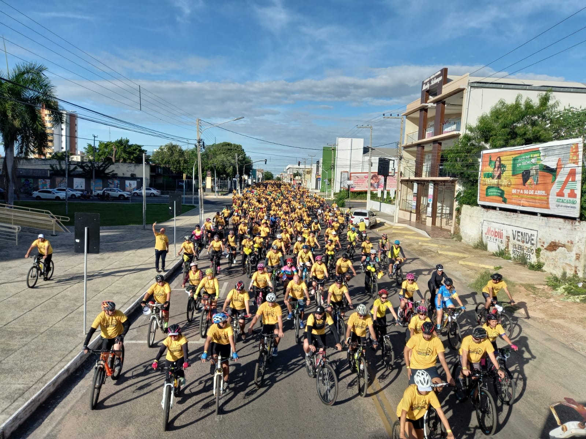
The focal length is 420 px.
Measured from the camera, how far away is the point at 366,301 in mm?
13156

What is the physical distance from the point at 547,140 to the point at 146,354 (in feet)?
87.3

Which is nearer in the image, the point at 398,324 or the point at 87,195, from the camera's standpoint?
the point at 398,324

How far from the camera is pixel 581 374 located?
8742 millimetres

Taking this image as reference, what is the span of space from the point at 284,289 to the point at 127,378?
6698 mm

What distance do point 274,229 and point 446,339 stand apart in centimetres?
1555

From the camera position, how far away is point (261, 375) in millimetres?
7543

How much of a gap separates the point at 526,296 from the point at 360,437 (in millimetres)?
10984

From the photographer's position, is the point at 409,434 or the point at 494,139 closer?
the point at 409,434

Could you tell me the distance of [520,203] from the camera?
2017 centimetres

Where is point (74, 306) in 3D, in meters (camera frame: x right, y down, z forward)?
(-6.11, 2.43, 11.62)

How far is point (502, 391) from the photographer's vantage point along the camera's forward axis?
277 inches

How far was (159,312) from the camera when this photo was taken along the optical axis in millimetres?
9625

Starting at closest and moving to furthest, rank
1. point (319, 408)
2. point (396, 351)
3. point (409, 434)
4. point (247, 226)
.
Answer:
1. point (409, 434)
2. point (319, 408)
3. point (396, 351)
4. point (247, 226)

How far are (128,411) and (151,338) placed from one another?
2.91 metres

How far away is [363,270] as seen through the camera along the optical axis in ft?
51.0

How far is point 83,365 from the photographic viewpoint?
841 centimetres

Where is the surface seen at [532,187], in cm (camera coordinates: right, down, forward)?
(1120, -148, 1944)

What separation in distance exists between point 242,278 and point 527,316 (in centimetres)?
958

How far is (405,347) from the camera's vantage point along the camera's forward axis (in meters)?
6.91

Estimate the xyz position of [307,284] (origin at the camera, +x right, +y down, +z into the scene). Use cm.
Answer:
(46, 214, 1366)

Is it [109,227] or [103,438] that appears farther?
[109,227]

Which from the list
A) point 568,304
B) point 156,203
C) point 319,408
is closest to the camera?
point 319,408
